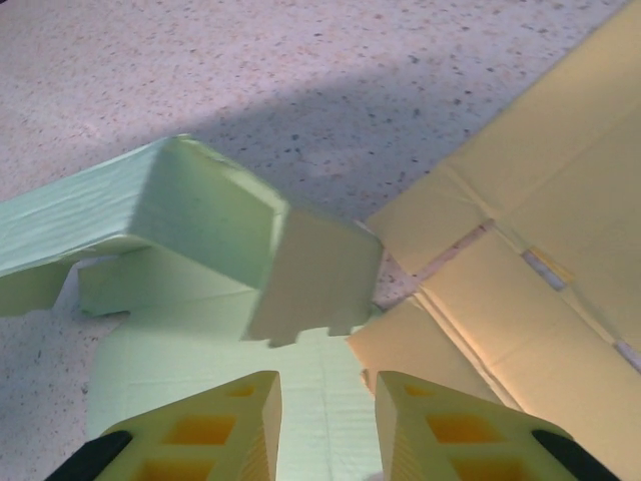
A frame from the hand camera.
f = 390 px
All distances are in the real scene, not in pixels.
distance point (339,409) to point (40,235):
14 cm
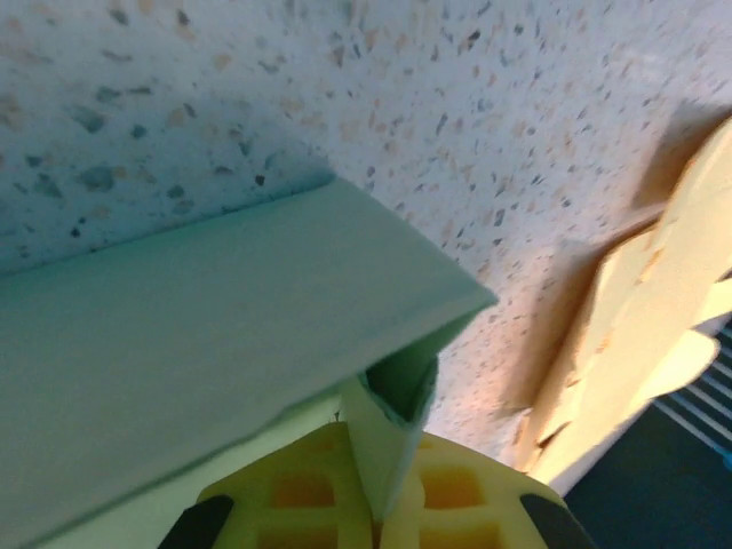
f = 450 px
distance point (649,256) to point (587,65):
12 cm
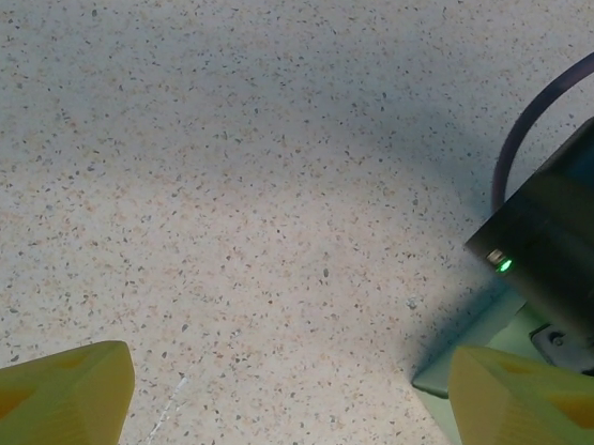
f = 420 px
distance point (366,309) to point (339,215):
7 cm
